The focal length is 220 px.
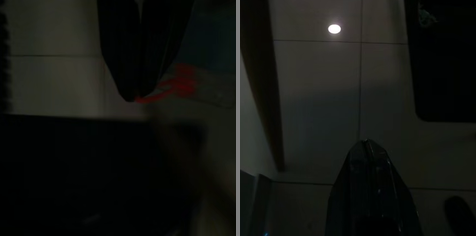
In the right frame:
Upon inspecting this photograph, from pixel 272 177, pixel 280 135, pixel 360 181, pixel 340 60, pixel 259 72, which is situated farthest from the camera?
pixel 340 60

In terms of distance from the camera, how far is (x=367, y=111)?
805 millimetres

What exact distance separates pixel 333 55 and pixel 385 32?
24.9 centimetres

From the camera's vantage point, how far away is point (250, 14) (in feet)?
0.929

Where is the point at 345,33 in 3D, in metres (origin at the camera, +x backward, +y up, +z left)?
(-0.943, 0.362, 0.052)

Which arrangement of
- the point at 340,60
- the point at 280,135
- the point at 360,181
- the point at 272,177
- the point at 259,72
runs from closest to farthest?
the point at 360,181 → the point at 259,72 → the point at 280,135 → the point at 272,177 → the point at 340,60

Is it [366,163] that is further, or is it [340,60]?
[340,60]

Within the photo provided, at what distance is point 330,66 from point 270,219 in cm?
58.3

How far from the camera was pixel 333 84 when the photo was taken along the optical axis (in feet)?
2.766

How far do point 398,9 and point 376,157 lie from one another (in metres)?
1.074

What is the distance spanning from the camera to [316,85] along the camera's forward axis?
2.747 feet

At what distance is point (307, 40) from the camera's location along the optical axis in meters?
0.920

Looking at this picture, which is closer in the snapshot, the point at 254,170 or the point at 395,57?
the point at 254,170

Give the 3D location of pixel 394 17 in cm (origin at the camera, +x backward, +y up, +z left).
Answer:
(-98.6, 44.7, -16.4)

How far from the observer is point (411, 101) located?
82.7 cm

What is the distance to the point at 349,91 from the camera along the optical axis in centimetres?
83.4

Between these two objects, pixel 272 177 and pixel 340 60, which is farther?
pixel 340 60

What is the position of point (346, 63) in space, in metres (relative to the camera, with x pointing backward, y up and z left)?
(-0.883, 0.220, 0.044)

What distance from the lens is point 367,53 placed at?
906 mm

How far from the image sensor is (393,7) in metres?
1.012

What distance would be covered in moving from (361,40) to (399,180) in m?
0.917

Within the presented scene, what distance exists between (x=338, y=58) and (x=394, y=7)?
1.245 feet
